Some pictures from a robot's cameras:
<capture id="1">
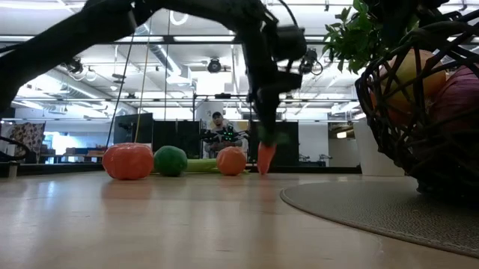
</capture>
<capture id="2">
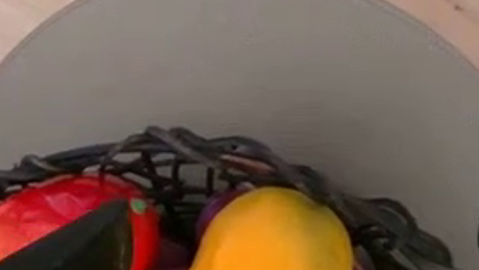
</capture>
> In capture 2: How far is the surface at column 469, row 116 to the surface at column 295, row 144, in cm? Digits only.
9.0
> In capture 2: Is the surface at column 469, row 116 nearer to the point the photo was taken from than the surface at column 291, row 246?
Nope
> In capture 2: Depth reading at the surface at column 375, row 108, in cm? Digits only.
28.7
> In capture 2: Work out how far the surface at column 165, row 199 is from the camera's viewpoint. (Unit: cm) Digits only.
28.6
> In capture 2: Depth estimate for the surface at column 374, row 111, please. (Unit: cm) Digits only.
28.8
